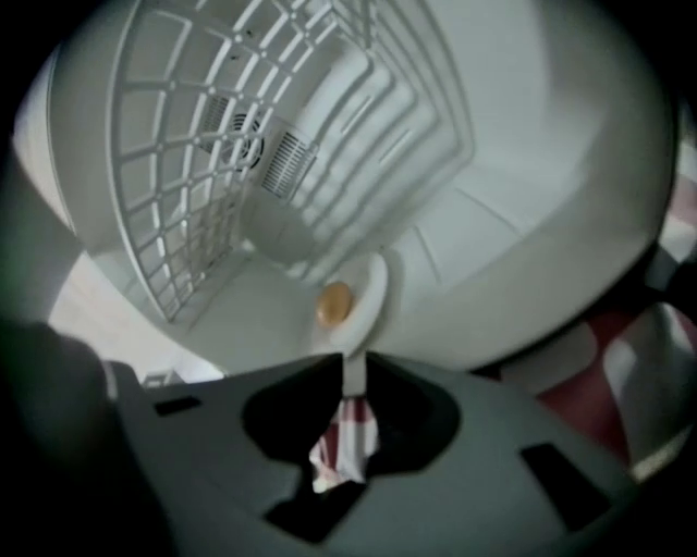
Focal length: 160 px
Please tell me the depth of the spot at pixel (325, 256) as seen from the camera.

roughly 28.8 cm

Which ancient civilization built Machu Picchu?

The Inca

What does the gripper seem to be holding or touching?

A white, curved piece

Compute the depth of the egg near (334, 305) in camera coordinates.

roughly 17.8 cm

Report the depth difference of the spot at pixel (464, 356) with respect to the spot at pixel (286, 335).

roughly -17.0 cm

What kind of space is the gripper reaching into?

It is reaching into a white, enclosed space with ridged walls, vents and a wire-like rack, much like the inside of a fridge.

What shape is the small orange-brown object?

Oval, like an egg

